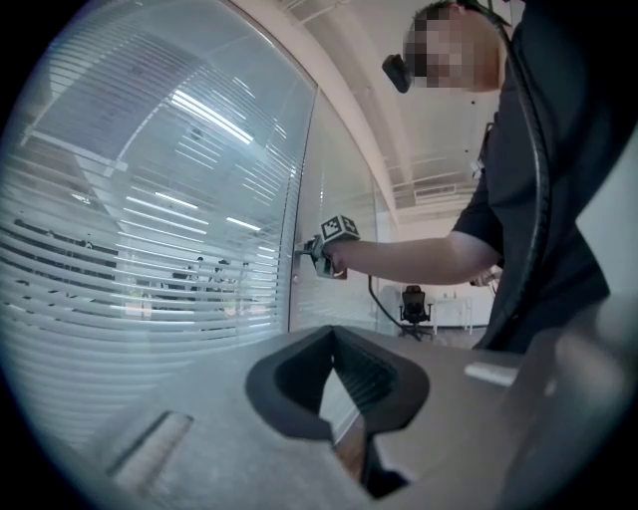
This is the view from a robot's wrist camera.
Query: Point (403, 162) or point (276, 269), which one's closer?
Result: point (276, 269)
Query: Work out how far point (249, 338) is from the camera's viewpoint. Measure in cm. Round it. Leave out the unit.
Result: 34
Query: Nearer to camera: point (395, 157), or point (262, 261)?
Result: point (262, 261)
